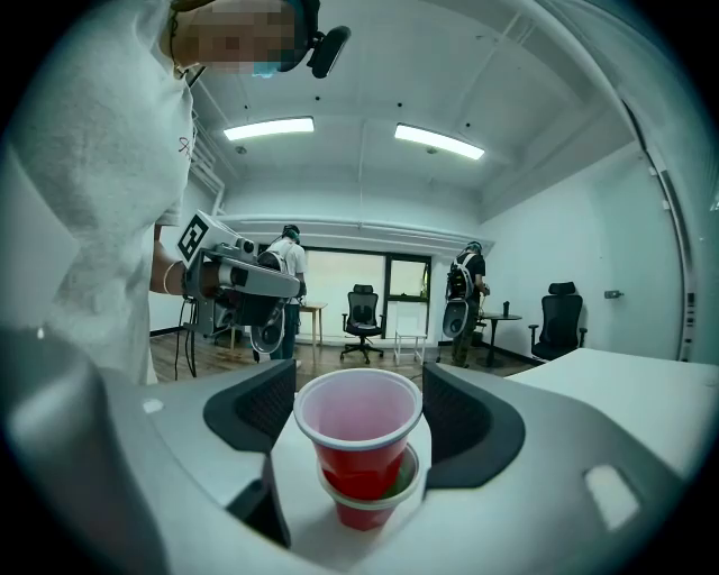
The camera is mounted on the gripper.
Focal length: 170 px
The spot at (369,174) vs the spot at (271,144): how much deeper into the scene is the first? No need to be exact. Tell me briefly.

Measured from the camera, the spot at (369,174) sits behind the spot at (271,144) by 0.8m.

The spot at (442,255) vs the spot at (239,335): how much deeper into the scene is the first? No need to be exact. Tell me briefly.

Measured from the camera, the spot at (442,255) sits behind the spot at (239,335) by 0.6m.

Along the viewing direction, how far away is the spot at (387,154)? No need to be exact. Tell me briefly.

In camera coordinates, the spot at (387,154) has a depth of 2.6m.

